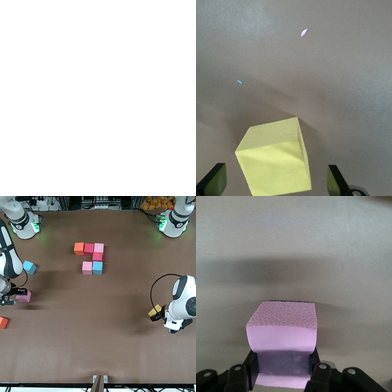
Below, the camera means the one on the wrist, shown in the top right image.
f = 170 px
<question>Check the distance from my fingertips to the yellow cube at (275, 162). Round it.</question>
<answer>1 centimeter.</answer>
